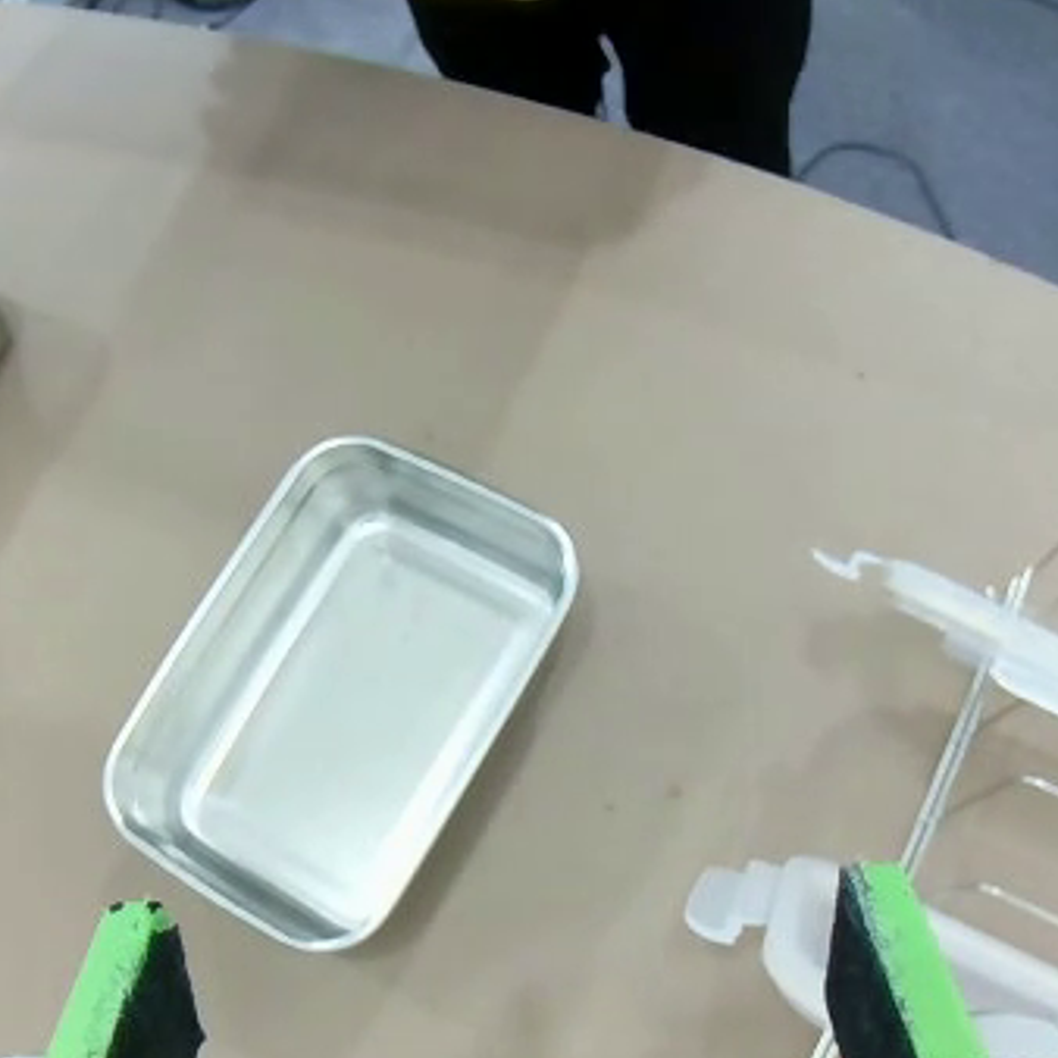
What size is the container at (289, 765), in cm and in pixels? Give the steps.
Real size ≈ 19.7 cm
Edge pixels: (210, 897), (461, 478)
Size in pixels = √((461 − 210)² + (897 − 478)²) = 488 px
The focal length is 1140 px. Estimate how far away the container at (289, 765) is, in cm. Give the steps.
Distance from the camera = focal length × real size ÷ size in pixels = 1140 × 19.7 ÷ 488 = 46.0 cm
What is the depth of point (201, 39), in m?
0.619
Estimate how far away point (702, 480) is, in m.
0.482
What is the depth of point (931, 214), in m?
1.552
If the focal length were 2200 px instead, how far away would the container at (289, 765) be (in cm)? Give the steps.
Distance from the camera = focal length × real size ÷ size in pixels = 2200 × 19.7 ÷ 488 = 88.8 cm
